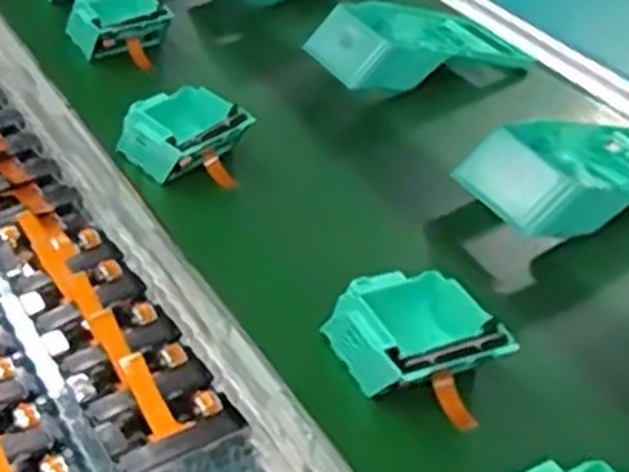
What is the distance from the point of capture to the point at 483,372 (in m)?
0.563

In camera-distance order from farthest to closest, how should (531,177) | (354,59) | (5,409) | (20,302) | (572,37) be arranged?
1. (572,37)
2. (354,59)
3. (531,177)
4. (20,302)
5. (5,409)

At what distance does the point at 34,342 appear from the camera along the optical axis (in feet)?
1.468

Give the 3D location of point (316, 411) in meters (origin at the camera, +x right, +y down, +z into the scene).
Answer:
(-0.003, 0.100, 0.522)

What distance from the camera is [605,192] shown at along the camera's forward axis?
0.643 metres

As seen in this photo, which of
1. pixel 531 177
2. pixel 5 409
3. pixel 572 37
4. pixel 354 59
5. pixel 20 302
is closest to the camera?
pixel 5 409

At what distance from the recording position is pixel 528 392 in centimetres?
56.2

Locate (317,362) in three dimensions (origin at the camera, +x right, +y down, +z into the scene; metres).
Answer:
(-0.002, 0.075, 0.541)

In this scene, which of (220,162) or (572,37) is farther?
(572,37)

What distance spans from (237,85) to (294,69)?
0.063 metres

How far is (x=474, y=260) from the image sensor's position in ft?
2.111

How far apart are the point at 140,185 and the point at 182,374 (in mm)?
234

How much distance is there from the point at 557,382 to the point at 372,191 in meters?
0.192

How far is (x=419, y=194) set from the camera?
0.697m

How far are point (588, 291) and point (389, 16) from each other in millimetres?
317

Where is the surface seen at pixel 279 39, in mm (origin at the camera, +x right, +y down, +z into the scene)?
(-38, -189, 860)

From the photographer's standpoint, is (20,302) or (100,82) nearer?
(20,302)

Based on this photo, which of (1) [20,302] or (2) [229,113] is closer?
(1) [20,302]

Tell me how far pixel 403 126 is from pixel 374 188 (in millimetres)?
97

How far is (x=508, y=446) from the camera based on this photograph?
1.713ft

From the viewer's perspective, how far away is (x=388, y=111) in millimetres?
783

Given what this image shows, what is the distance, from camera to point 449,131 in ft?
2.546
